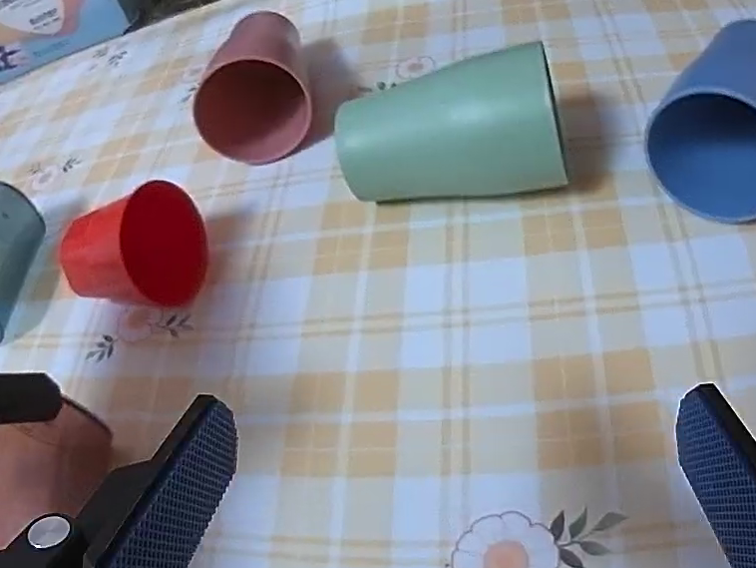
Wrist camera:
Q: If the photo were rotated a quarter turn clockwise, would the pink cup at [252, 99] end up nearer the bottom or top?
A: top
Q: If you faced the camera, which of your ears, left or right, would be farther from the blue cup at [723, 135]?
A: right
